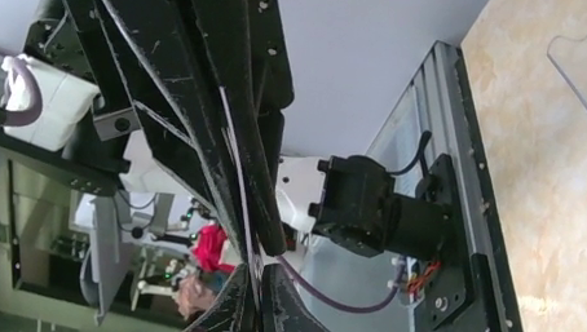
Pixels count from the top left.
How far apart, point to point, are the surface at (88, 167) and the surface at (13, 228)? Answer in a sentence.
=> It's about 4.275 meters.
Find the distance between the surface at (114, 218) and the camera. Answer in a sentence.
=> The camera is 0.980 meters from the surface at (114, 218).
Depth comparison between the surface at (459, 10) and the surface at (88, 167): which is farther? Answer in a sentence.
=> The surface at (459, 10) sits farther back.
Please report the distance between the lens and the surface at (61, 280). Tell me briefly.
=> Approximately 4.387 meters.
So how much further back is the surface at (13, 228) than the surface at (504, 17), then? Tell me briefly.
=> Looks like 3.633 meters.
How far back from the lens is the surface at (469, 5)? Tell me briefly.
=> Somewhere near 0.757 meters.
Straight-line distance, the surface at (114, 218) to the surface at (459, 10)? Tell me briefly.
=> Best guess: 0.655 meters.
